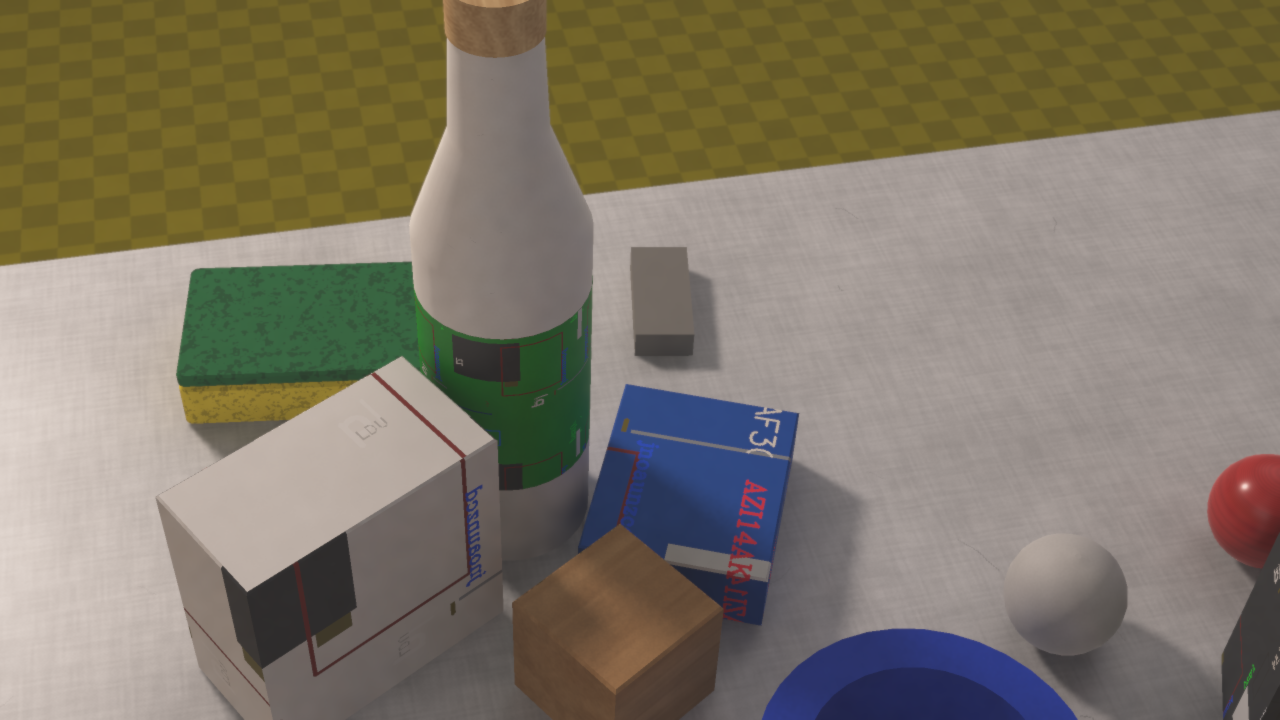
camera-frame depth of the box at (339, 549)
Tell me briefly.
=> 0.523 meters from the camera.
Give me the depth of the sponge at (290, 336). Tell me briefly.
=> Estimated at 0.673 meters.
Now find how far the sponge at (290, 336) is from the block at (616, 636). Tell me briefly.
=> roughly 0.204 meters
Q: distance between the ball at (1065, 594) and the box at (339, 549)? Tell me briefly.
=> Close to 0.246 meters.
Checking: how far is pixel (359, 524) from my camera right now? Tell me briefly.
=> 0.524 meters.
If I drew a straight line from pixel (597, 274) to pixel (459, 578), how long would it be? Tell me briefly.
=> 0.203 meters
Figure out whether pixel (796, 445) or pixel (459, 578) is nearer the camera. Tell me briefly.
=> Pixel (459, 578), it seems.
